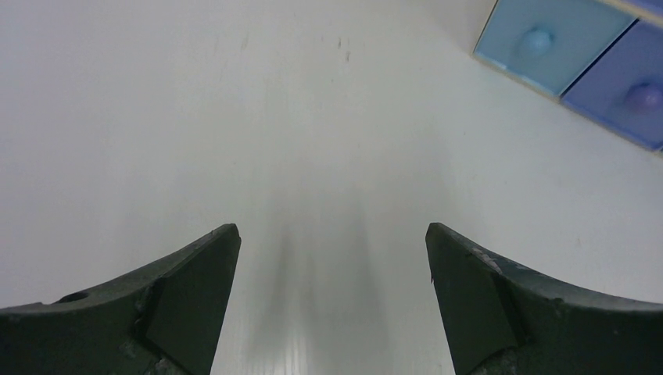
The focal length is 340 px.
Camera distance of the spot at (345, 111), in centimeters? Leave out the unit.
26.0
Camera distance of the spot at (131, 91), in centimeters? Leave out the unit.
27.1
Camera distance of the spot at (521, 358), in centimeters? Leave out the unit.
7.4
